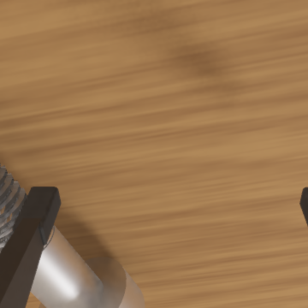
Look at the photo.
The depth of point (291, 249) is 161 millimetres.
Measured point to point, point (15, 71) and point (48, 171) are 37 millimetres apart.
Seen from the camera, point (15, 71) lies at a depth of 123 millimetres.
